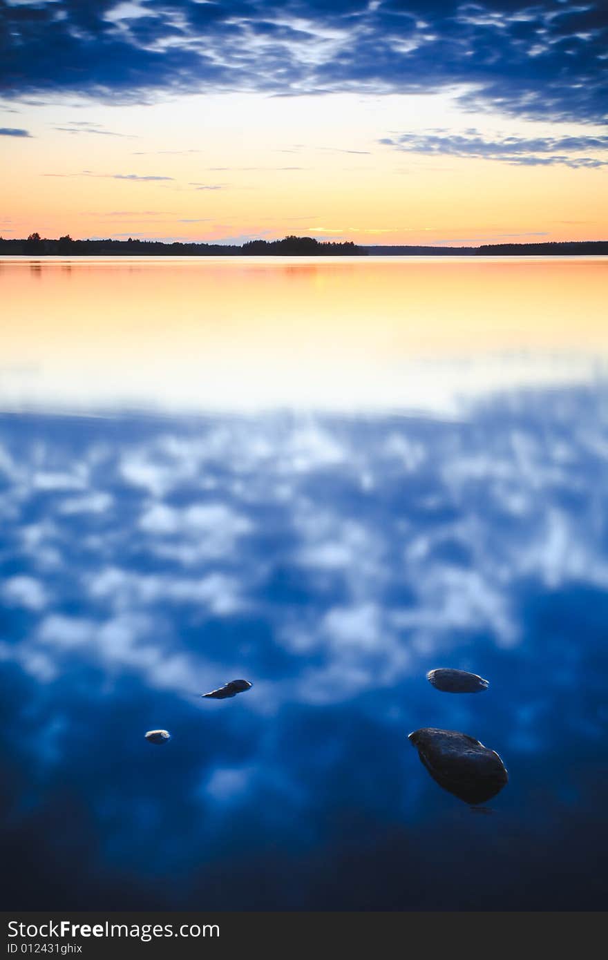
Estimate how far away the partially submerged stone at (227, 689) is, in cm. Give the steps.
Endpoints: (205, 699), (248, 681)
Physical span ≈ 31.4 cm
Apparent span = √((248 − 205)² + (699 − 681)²) = 47 px
Focal length ≈ 730 px
Depth = focal length × physical span ÷ apparent span = 730 × 31.4 ÷ 47 = 487.7 cm
